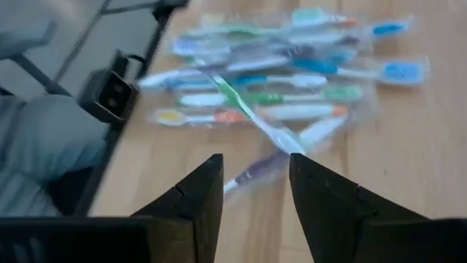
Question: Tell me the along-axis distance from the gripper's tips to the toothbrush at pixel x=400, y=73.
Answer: 4.4 inches

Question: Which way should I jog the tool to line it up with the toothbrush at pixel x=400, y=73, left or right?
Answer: right

